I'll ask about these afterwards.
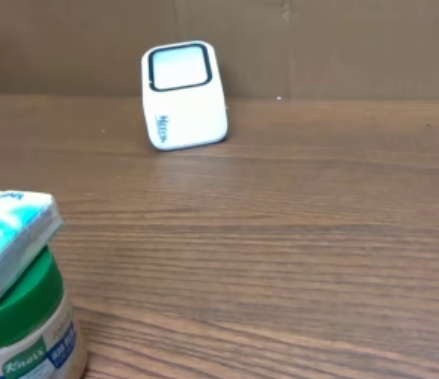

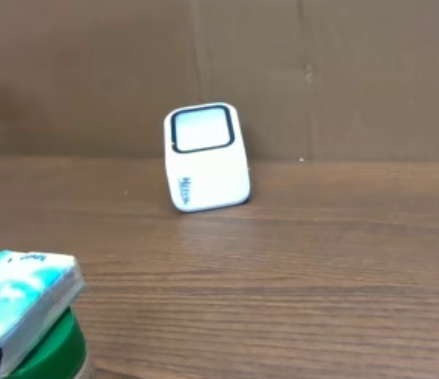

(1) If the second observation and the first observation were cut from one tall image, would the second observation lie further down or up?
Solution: Up
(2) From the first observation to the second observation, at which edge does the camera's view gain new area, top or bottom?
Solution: Top
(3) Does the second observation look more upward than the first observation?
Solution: Yes
